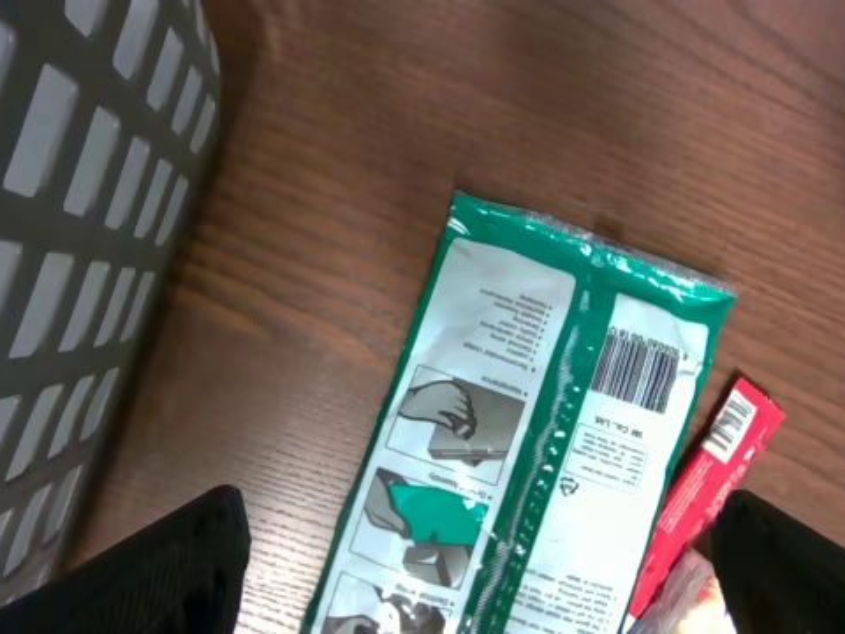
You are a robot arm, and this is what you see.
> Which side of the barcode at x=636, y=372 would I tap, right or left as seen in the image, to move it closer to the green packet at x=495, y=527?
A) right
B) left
A
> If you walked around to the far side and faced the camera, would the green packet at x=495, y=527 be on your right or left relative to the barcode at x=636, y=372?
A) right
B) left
A
